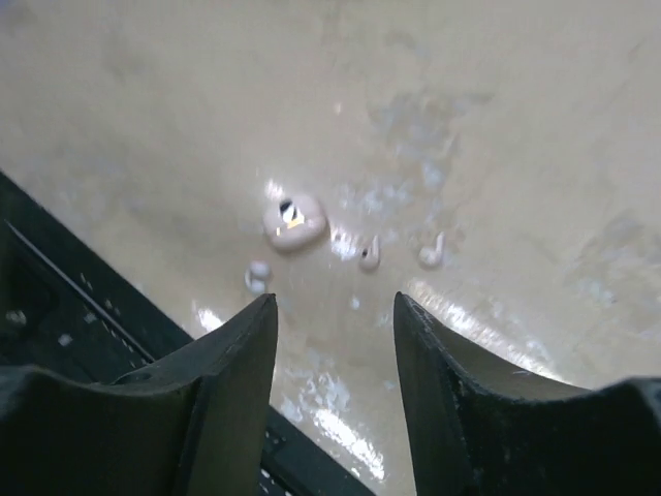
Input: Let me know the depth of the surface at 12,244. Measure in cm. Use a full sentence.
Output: In this image, the depth of the surface at 12,244 is roughly 40.6 centimeters.
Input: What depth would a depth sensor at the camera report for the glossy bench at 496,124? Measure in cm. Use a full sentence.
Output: From the viewpoint of this photo, the glossy bench at 496,124 is 36.4 centimeters away.
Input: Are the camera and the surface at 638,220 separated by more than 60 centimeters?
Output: No.
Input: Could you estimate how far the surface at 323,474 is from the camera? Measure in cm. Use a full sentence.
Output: From the viewpoint of this photo, the surface at 323,474 is 31.2 centimeters away.
